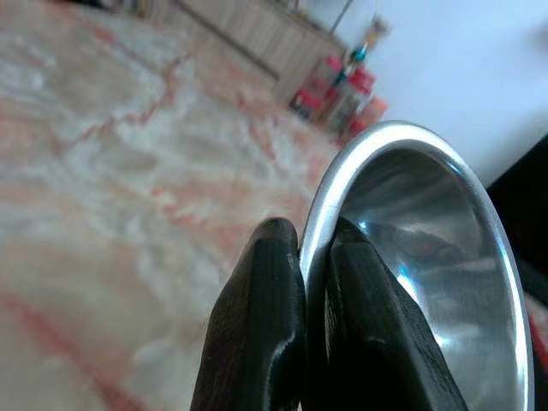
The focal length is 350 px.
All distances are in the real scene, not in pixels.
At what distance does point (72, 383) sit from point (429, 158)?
0.710 ft

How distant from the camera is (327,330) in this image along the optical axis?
71mm

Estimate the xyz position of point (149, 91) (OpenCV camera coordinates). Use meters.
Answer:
(-0.192, -0.172, 0.523)

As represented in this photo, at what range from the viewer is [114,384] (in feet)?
0.664

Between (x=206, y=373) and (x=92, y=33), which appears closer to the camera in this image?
(x=206, y=373)

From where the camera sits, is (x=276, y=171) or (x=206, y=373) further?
(x=276, y=171)

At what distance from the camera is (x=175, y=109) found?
52.2 cm

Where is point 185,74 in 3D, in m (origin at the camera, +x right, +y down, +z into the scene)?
(-0.173, -0.248, 0.660)

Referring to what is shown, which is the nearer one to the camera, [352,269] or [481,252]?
[352,269]

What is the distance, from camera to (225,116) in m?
0.613

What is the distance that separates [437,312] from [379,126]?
0.097 metres

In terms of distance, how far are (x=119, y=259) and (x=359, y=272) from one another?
9.66 inches

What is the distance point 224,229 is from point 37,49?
34.3 centimetres

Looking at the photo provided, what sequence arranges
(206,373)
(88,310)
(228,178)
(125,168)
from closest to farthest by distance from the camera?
(206,373) → (88,310) → (125,168) → (228,178)

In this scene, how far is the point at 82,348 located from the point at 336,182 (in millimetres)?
200

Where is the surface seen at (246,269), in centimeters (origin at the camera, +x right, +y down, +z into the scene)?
(-0.6, 1.3, 6.9)

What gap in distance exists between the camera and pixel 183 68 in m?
0.687

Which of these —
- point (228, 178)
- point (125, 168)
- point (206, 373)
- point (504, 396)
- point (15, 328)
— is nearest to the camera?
point (206, 373)

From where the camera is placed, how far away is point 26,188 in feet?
0.889

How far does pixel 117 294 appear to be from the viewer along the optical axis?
24.6 cm

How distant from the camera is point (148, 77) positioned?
0.561m

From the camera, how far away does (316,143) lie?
2.566ft
